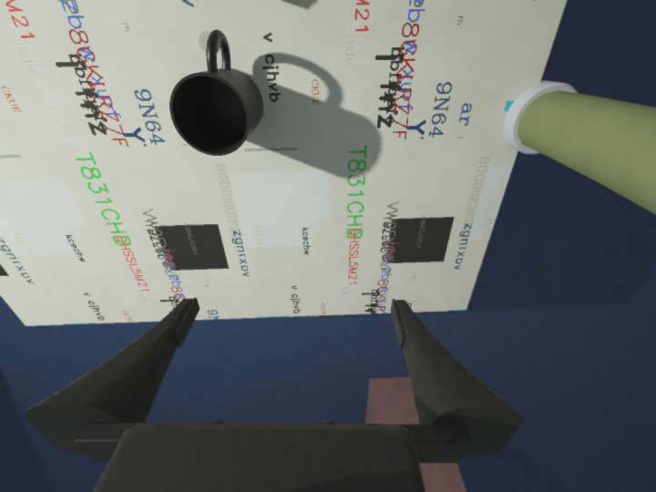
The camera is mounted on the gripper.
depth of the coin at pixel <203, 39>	35 cm.
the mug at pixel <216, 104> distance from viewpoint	39 cm.
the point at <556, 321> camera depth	169 cm.
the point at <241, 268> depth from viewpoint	54 cm.
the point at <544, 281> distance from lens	152 cm.
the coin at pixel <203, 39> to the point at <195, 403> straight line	225 cm.
